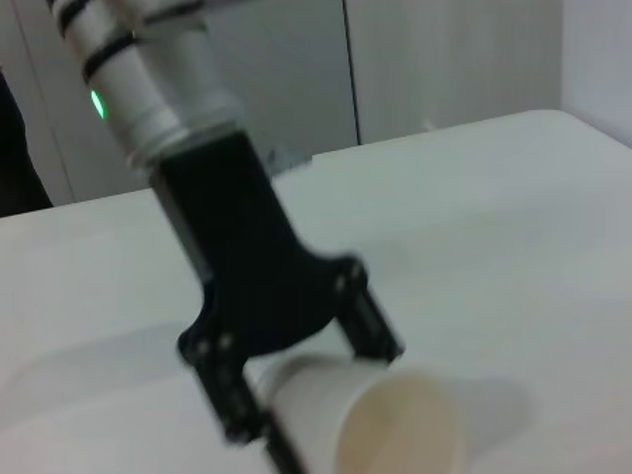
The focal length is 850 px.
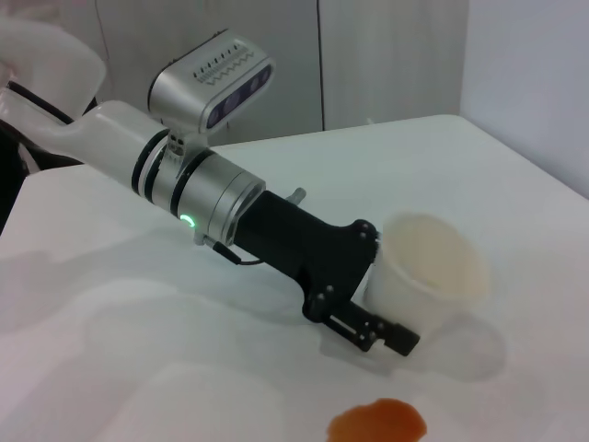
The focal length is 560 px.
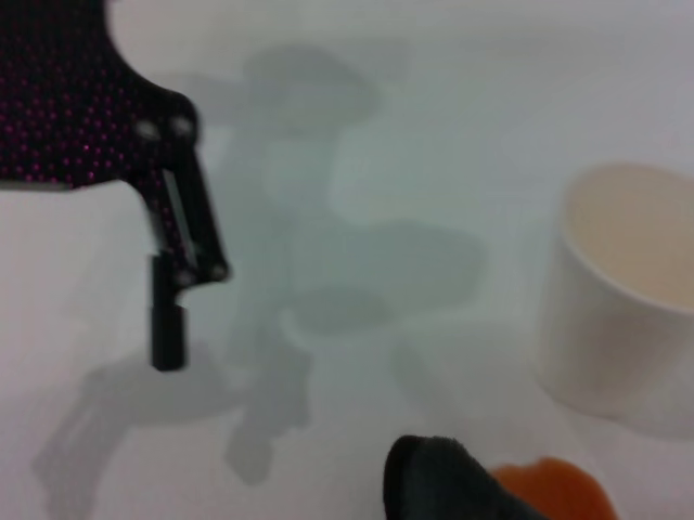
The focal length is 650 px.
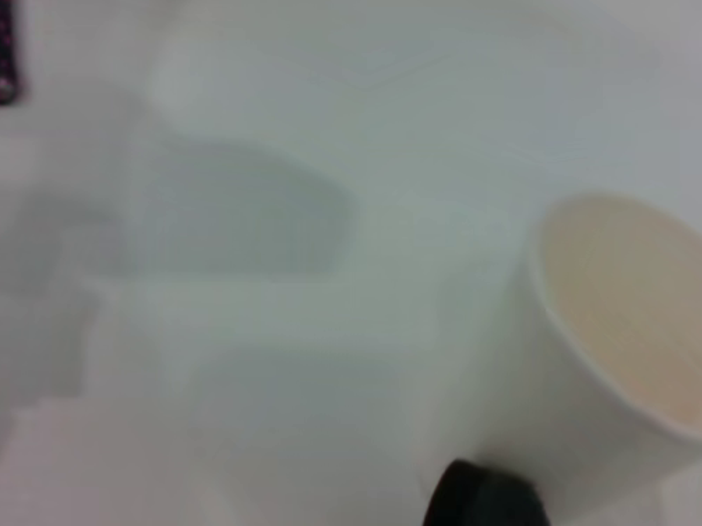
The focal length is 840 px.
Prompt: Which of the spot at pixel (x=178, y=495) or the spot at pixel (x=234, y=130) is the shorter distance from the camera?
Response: spot at pixel (x=178, y=495)

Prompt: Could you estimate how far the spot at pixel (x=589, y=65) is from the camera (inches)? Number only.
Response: 19.2

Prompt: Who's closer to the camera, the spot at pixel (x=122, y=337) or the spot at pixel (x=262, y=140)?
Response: spot at pixel (x=122, y=337)

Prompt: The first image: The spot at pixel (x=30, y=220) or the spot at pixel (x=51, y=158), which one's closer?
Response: spot at pixel (x=30, y=220)

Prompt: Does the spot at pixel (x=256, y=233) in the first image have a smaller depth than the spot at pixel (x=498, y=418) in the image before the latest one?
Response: No

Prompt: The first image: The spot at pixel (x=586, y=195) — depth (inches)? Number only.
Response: 27.4

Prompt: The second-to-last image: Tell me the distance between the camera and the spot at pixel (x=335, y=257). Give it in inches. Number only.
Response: 13.5

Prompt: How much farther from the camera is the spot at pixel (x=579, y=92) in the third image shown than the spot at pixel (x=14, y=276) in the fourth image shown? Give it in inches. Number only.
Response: 8.3

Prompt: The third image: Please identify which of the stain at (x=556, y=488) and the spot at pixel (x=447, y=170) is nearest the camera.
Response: stain at (x=556, y=488)

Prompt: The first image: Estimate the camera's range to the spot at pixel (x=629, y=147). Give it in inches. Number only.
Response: 30.9

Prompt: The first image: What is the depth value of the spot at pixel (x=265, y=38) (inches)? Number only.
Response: 72.5

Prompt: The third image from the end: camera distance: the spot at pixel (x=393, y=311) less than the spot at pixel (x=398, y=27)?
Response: Yes

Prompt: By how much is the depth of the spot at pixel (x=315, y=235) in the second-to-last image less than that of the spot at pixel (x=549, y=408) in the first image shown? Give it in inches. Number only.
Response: 4.6

